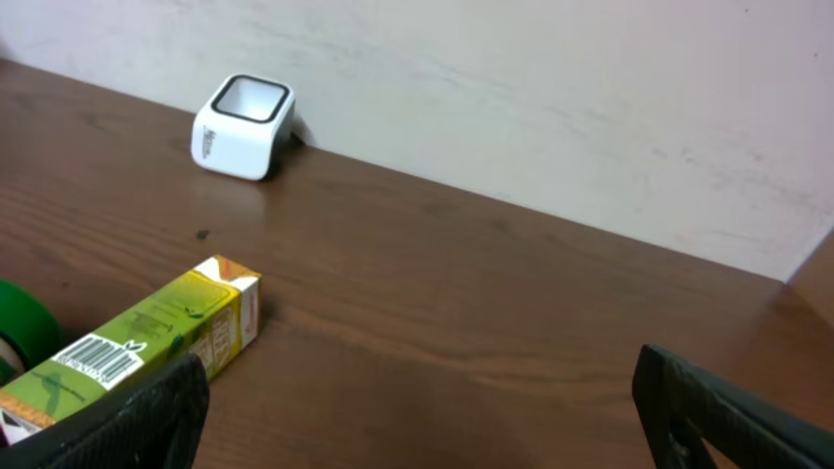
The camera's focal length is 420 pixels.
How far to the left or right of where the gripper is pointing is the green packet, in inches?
4.6 in left
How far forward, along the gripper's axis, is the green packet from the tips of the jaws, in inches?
about 4.6 in
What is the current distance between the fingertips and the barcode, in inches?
about 7.0 in
